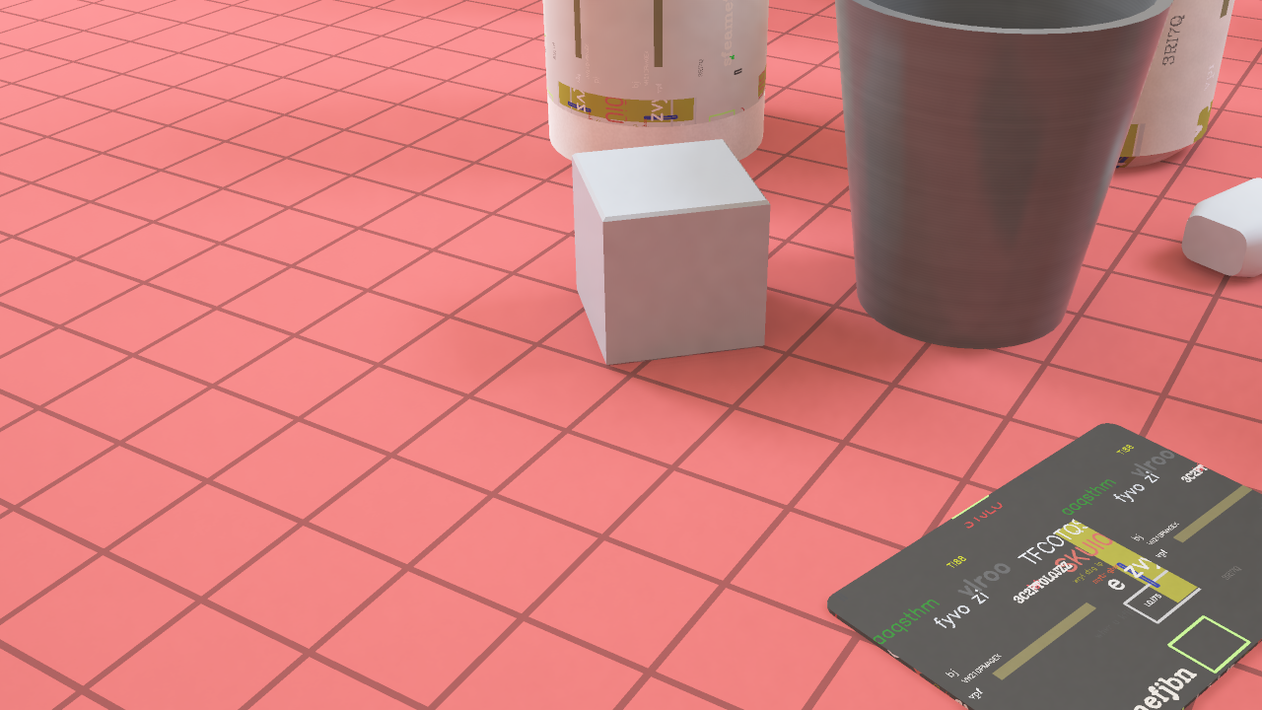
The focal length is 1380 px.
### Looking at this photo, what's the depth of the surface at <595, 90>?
387 mm

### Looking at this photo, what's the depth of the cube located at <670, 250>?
294 mm

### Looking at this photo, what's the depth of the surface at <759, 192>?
297 mm

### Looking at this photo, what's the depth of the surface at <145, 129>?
430 mm

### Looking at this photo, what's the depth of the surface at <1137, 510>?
258 mm

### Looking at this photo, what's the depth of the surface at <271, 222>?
372 mm

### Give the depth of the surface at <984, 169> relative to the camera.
281 mm

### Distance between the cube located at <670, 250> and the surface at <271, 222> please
132 mm

